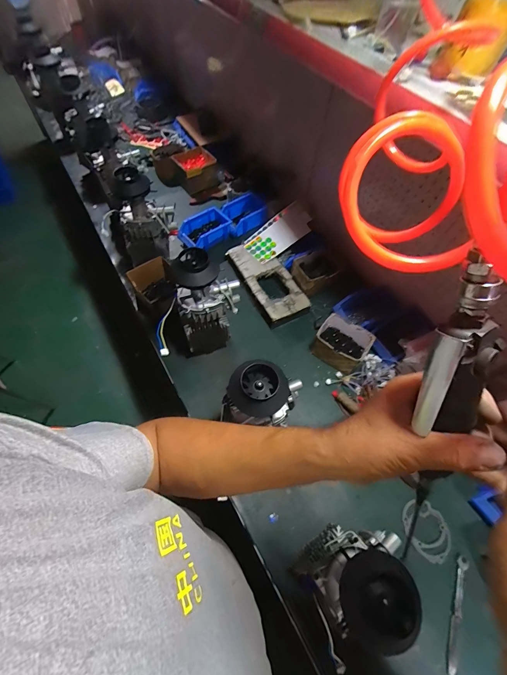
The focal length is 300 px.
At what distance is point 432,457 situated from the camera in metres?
0.221

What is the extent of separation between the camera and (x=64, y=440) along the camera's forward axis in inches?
9.45

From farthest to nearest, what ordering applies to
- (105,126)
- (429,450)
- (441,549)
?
(105,126) → (441,549) → (429,450)

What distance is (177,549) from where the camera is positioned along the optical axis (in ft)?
0.846

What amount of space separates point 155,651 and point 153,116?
7.401 feet

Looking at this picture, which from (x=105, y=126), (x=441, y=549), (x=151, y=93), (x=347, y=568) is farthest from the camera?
(x=151, y=93)

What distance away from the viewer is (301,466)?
28.4 centimetres

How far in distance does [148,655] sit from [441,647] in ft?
2.507

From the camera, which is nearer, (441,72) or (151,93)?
(441,72)

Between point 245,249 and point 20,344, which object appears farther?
point 20,344

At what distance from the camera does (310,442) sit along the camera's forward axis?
0.279m

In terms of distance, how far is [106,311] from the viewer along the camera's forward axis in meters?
1.805

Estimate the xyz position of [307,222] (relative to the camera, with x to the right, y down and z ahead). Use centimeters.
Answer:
(20.7, -44.0, 114.0)

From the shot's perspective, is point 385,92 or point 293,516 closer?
point 385,92

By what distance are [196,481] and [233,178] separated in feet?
4.070

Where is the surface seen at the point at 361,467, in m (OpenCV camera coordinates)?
(0.089, 0.108, 0.249)

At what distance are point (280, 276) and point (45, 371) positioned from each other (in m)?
1.464

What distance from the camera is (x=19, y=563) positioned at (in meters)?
0.160

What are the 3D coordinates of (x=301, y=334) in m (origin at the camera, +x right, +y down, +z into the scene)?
(0.157, -0.008, 0.984)

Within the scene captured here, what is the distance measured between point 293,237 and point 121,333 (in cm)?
114.5

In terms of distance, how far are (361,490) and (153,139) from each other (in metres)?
1.747

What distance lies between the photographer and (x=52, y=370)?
5.494 feet

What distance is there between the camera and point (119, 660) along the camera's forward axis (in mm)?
162
